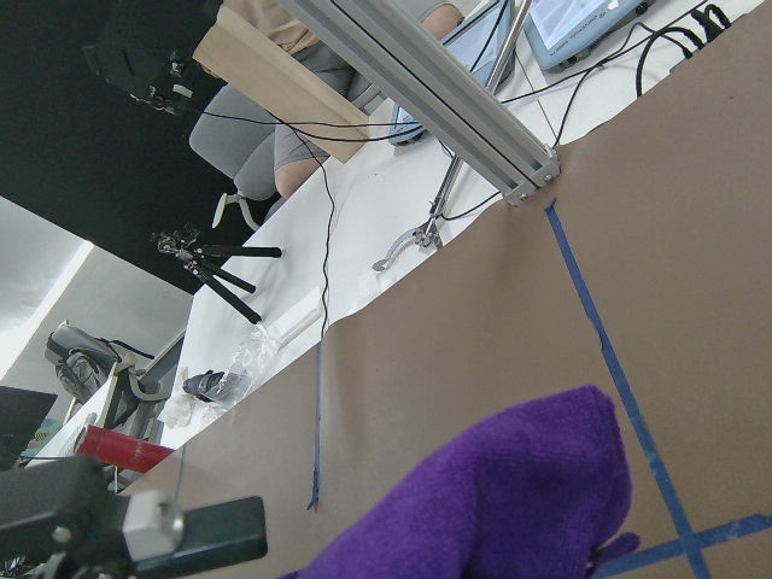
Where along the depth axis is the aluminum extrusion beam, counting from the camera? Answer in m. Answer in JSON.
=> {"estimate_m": 0.478}
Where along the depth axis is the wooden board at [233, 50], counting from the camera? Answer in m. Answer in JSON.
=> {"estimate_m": 1.100}
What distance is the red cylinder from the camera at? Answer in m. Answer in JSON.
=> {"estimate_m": 1.170}
